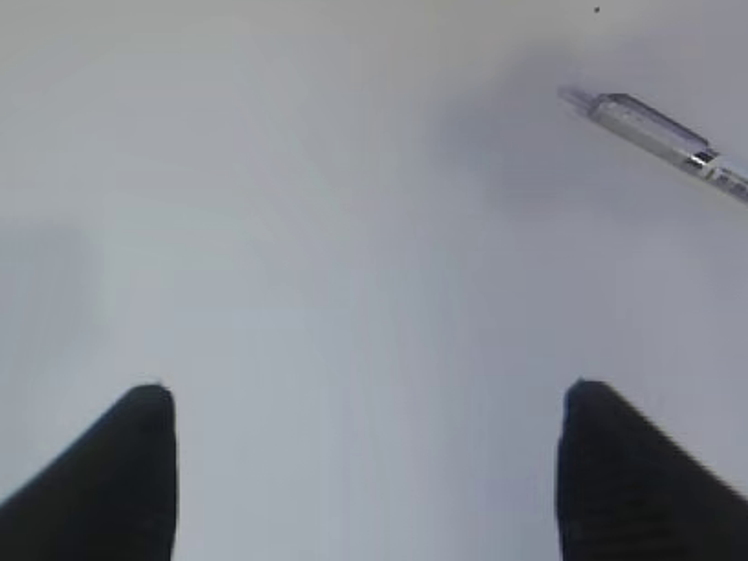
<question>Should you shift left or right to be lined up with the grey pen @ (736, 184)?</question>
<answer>Easy: right.</answer>
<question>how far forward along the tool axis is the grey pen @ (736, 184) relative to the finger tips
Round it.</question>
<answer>Around 24 cm to go.</answer>
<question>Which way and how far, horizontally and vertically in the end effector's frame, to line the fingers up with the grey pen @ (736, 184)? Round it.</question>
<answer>Shift 15 cm to the right and 5 cm down.</answer>
